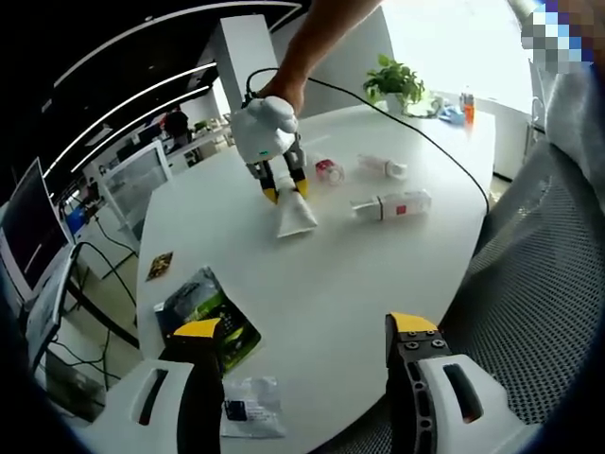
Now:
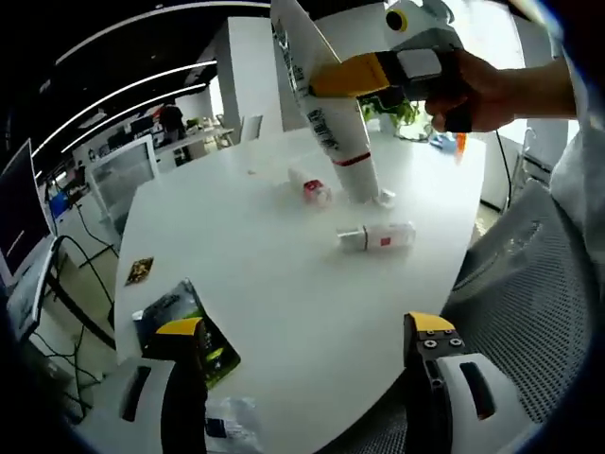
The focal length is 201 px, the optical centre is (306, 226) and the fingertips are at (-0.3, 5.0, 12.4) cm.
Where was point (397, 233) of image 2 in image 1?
[412, 201]
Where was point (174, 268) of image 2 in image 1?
[193, 258]
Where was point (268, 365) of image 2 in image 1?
[290, 341]
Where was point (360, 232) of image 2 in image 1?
[375, 203]
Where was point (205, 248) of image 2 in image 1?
[223, 236]
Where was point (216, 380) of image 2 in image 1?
[237, 360]
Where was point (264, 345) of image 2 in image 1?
[284, 321]
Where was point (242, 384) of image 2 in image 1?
[263, 362]
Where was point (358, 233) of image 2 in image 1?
[373, 204]
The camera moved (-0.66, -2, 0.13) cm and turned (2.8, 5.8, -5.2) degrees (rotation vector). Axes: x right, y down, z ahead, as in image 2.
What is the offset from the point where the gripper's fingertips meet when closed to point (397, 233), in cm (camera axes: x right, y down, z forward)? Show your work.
Match in image 1: (412, 201)
Lens distortion: too large to triangulate
Estimated depth ≈ 26.8 cm
Right of the camera ≈ 13.1 cm
Down from the camera ≈ 0.9 cm
From the fingertips = (right, down, depth) - fingertips = (13.1, 0.9, 26.8) - (-0.3, 5.0, 12.4) = (13.4, -4.1, 14.4) cm
Between the fingers? no
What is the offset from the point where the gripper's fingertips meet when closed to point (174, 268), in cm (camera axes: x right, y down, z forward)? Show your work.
Match in image 1: (193, 258)
Lens distortion: too large to triangulate
Estimated depth ≈ 27.5 cm
Right of the camera ≈ -21.9 cm
Down from the camera ≈ 6.9 cm
From the fingertips = (right, down, depth) - fingertips = (-21.9, 6.9, 27.5) - (-0.3, 5.0, 12.4) = (-21.6, 1.9, 15.1) cm
Between the fingers? no
